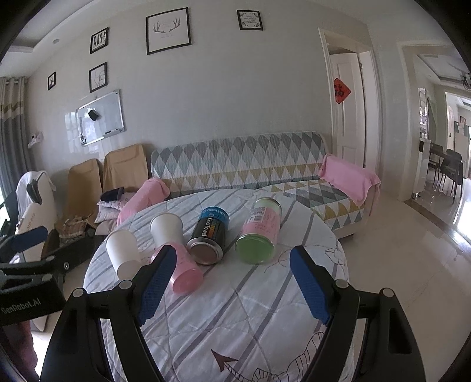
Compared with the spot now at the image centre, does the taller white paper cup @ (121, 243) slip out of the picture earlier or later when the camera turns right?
Earlier
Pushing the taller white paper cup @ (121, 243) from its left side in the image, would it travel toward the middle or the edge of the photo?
The middle
